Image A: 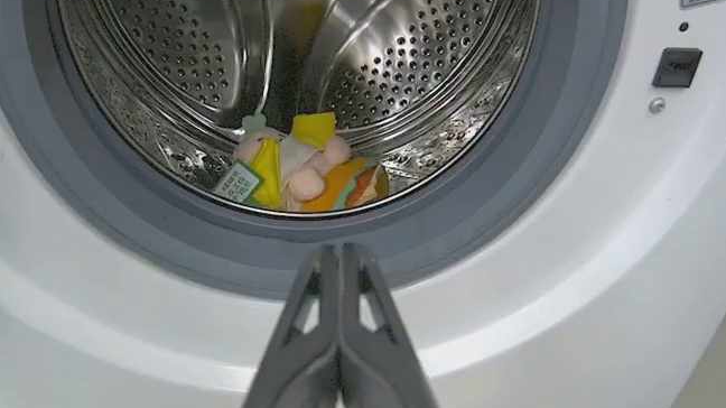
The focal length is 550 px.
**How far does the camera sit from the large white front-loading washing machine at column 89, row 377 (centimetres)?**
Around 39.5 cm.

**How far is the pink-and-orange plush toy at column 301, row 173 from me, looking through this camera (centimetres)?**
The camera is 53.1 cm from the pink-and-orange plush toy at column 301, row 173.

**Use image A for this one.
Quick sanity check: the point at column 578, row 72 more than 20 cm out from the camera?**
Yep

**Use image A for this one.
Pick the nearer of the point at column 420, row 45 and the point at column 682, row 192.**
The point at column 682, row 192, by the look of it.

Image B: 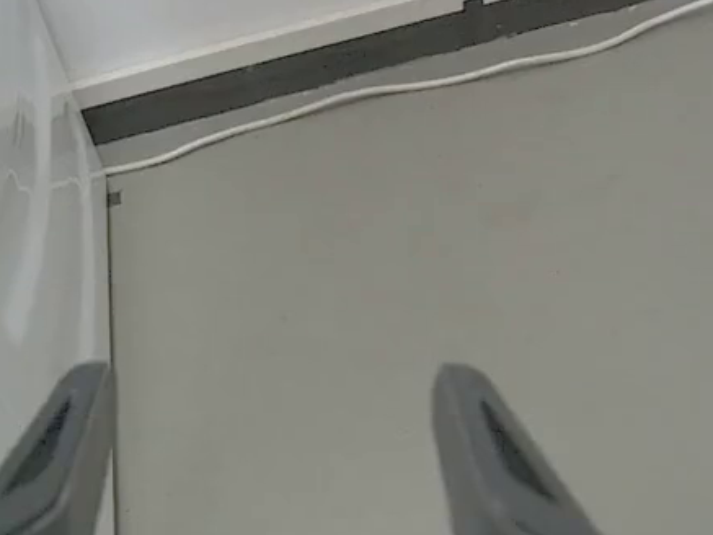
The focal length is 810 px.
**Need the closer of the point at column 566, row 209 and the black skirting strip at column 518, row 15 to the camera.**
The point at column 566, row 209 sits closer.

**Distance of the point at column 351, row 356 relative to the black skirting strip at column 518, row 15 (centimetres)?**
roughly 46.7 cm

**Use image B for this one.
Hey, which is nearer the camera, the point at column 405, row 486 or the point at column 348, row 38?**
The point at column 405, row 486 is closer to the camera.

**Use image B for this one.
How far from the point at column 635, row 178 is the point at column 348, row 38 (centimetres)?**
~33.3 cm

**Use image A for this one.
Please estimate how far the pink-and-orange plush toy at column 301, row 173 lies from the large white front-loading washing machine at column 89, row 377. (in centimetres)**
The distance is about 25.4 cm.

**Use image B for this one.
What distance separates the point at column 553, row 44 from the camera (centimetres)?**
Maybe 90.0 cm.

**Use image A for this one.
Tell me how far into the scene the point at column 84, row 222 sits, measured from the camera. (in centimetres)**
That's 35.3 cm.

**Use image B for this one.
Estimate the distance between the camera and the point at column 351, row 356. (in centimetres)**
Its depth is about 62.8 cm.

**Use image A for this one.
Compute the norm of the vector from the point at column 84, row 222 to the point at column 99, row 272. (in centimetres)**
Somewhere around 3.9 cm.

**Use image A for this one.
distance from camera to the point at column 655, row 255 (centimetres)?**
About 36.8 cm.

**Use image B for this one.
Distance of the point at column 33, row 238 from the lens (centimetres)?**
I'd estimate 52.7 cm.

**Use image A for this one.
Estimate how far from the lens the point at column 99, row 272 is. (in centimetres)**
Approximately 37.1 cm.

